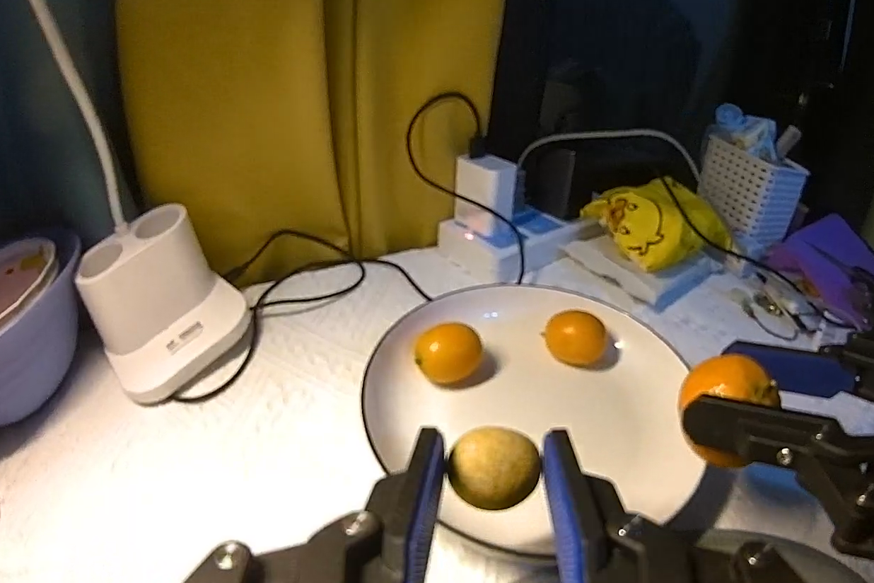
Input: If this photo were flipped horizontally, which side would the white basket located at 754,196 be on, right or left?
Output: Left
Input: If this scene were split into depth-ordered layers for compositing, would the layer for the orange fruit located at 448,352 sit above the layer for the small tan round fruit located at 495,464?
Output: No
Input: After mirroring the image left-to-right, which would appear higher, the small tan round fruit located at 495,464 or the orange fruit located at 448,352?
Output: The orange fruit
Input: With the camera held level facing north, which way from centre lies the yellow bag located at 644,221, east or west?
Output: East
